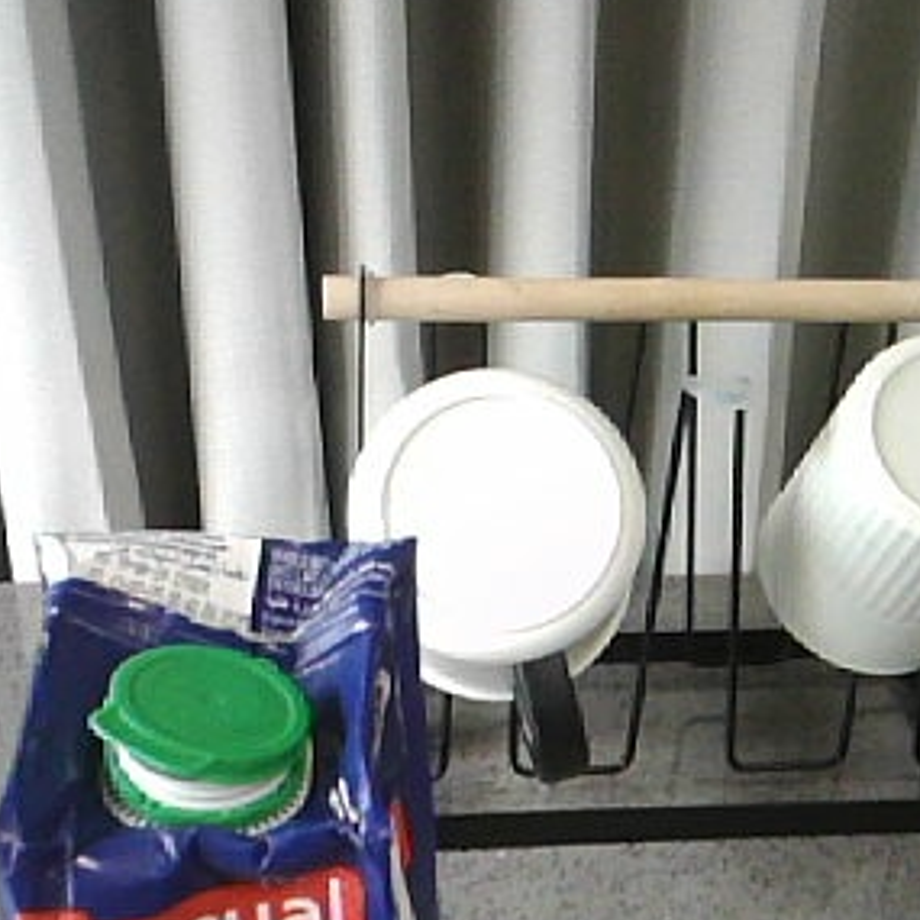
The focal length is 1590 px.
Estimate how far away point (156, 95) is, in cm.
63.9
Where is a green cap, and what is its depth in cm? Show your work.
Position in the image: (201, 727)
Opposite edges: (98, 736), (308, 736)
Size in the image = 308 - 98 = 210 px
Real size ≈ 3.0 cm
Depth = focal length · real size / size in the image = 1590 · 3.0 / 210 = 22.7 cm
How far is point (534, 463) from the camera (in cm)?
45.0
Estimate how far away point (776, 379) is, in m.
0.660
